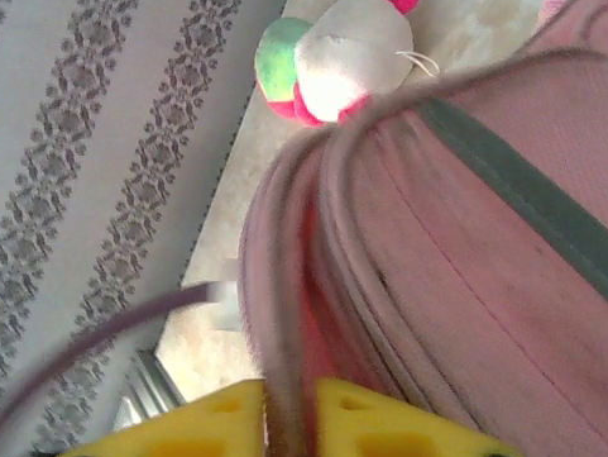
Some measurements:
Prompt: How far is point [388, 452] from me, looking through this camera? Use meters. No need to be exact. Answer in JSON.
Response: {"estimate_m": 0.07}

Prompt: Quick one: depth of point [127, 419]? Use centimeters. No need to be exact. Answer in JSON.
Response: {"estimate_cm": 74}

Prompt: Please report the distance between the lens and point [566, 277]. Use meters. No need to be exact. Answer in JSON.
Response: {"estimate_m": 0.15}

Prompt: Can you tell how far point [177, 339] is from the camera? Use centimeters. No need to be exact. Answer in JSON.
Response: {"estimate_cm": 68}

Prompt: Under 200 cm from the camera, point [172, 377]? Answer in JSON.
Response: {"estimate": true}

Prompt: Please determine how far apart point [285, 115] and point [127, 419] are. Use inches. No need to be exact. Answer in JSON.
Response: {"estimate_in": 20}

